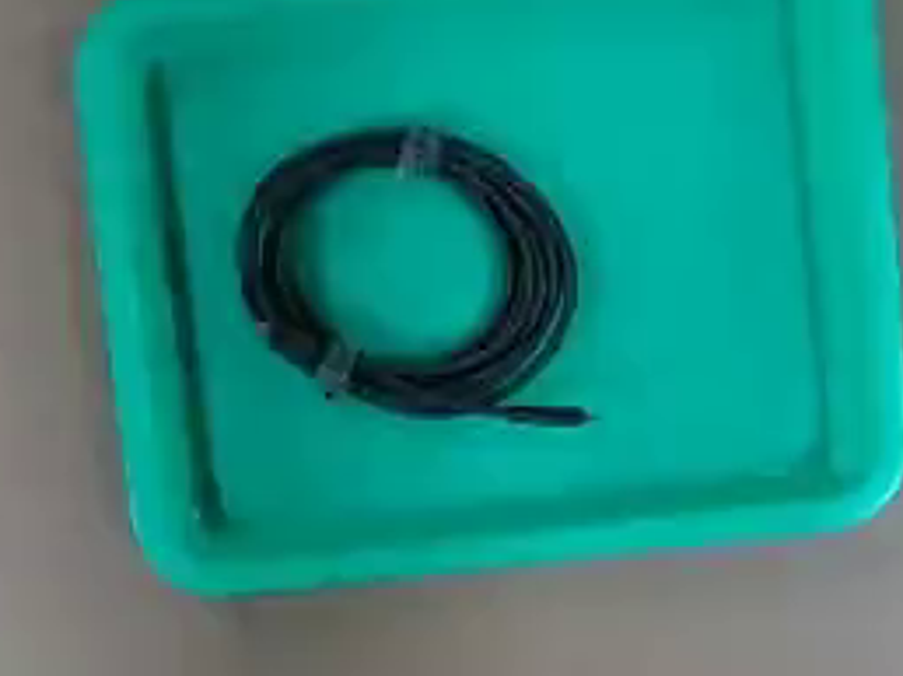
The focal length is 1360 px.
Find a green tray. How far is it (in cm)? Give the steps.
Position in the image: (813, 218)
Edges: (99, 292), (895, 201)
Span in pixels = √((895 − 99)² + (292 − 201)²) = 801 px
Physical span ≈ 34.2 cm
Distance = focal length × physical span / span in pixels = 1360 × 34.2 / 801 = 58.1 cm
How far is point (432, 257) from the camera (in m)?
0.607
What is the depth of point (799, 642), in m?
0.603
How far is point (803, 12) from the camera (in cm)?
57.1
